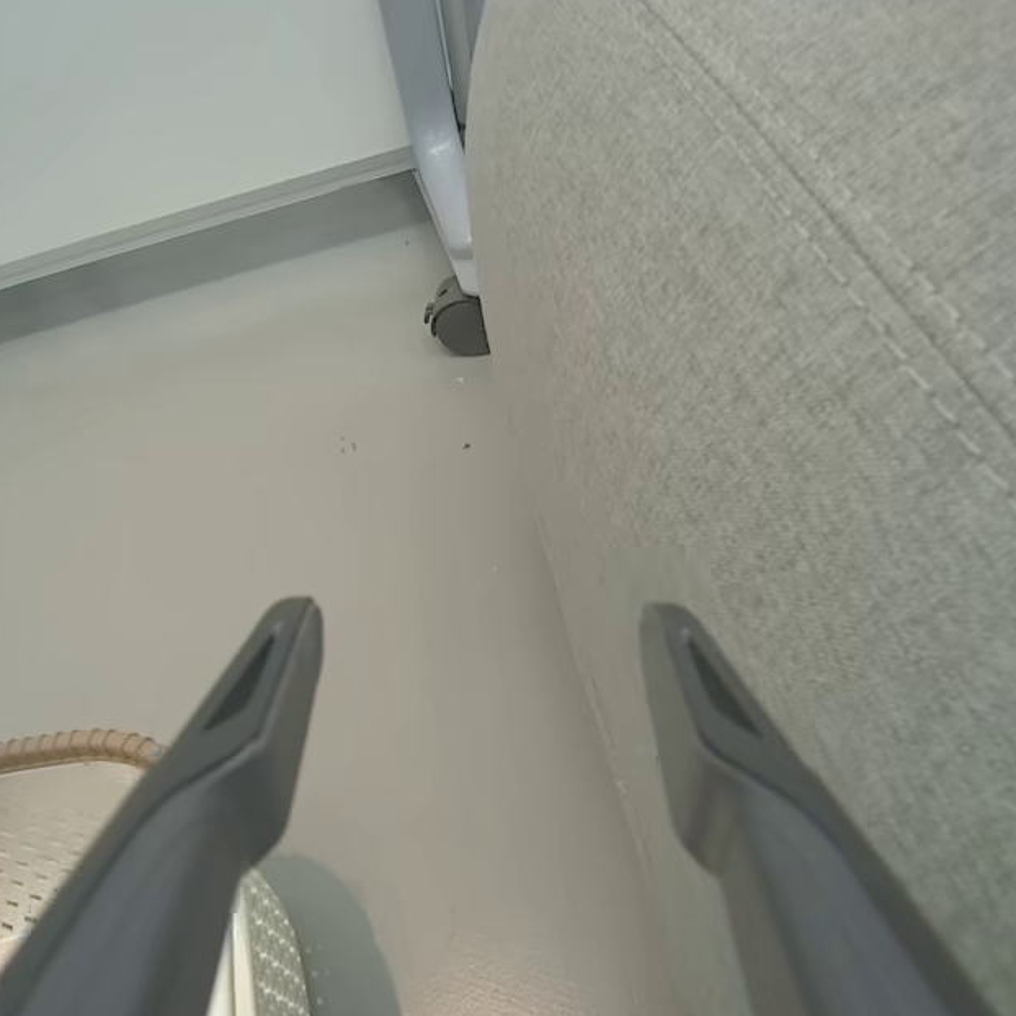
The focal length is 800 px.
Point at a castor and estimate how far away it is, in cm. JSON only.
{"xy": [459, 319], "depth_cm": 60.1}
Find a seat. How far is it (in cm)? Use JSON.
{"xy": [956, 383], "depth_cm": 11.0}
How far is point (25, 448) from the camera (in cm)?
65.2
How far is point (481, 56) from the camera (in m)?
0.29
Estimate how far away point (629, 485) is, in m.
0.18
